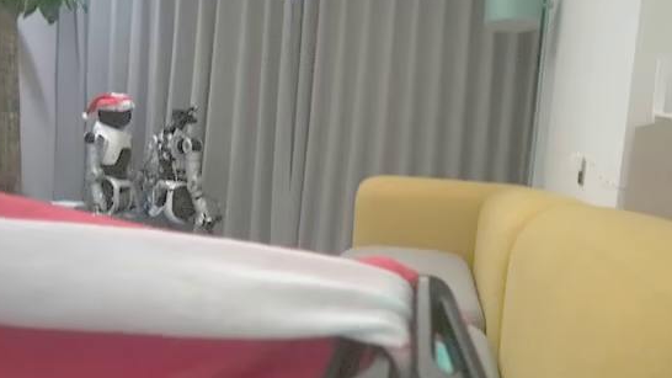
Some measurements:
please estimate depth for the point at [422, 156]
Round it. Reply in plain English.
The depth is 373 cm.
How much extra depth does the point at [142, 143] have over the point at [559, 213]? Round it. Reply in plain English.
The point at [142, 143] is 276 cm farther back.
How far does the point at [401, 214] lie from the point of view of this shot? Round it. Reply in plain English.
About 287 cm.
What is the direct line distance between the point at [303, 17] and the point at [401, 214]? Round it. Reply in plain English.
The distance is about 160 cm.
